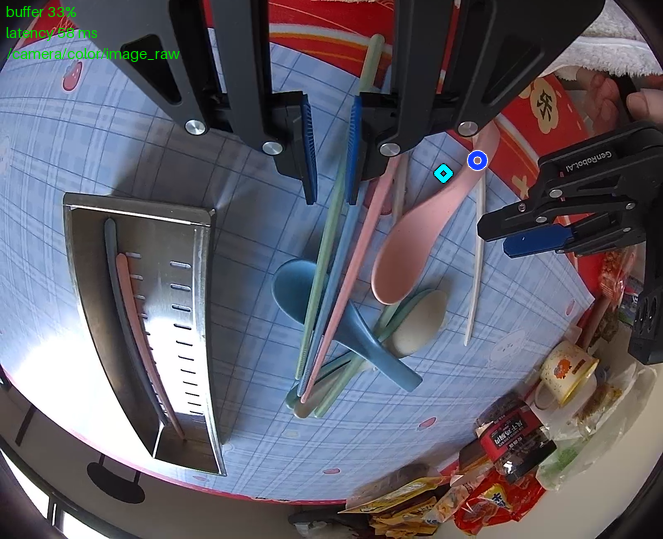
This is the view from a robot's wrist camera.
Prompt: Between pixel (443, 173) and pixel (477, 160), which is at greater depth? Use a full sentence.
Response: When pixel (443, 173) and pixel (477, 160) are compared by camera distance, the farther is pixel (443, 173).

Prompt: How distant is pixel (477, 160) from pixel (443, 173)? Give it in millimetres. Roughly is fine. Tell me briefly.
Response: Straight-line distance, pixel (443, 173) to pixel (477, 160): 27 mm.

